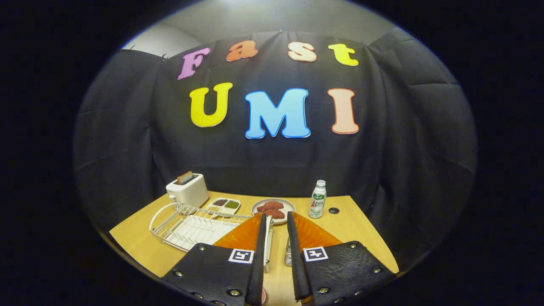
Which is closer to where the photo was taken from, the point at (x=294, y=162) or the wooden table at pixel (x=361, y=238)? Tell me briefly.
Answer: The wooden table at pixel (x=361, y=238) is in front.
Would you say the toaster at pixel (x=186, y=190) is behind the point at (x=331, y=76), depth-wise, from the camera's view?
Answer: No
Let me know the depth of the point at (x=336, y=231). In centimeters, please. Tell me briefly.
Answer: Approximately 42.4 cm.
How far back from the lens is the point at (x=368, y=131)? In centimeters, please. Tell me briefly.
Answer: It's roughly 64.7 cm from the lens.
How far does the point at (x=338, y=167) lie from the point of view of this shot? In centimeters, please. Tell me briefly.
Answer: Somewhere near 70.5 cm.
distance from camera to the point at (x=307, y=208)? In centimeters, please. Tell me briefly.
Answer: It's about 62.2 cm away.
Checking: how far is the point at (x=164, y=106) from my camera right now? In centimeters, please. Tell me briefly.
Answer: 69.8 cm.
